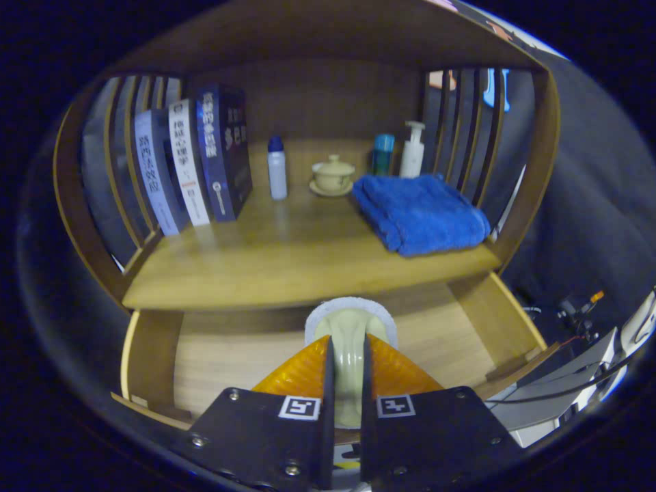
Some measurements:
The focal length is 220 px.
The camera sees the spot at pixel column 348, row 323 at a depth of 0.151 meters.
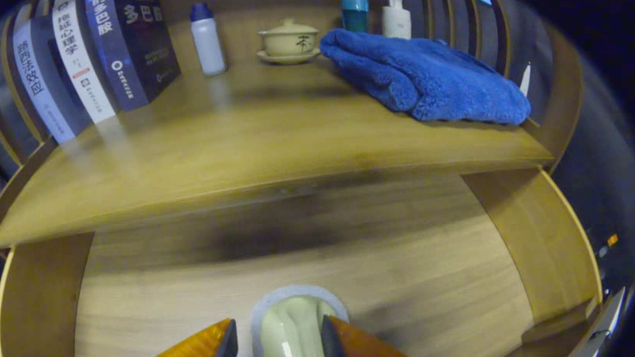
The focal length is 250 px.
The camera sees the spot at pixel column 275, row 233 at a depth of 0.231 meters.
